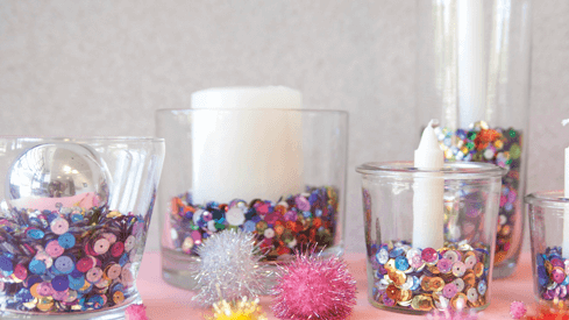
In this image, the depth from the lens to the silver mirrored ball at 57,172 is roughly 0.572 m.
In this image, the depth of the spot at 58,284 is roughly 0.560 m.
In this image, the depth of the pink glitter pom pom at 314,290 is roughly 0.588 m.
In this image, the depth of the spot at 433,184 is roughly 0.590 m.
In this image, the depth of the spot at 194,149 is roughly 0.677 m.
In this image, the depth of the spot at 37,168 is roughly 0.572 m.
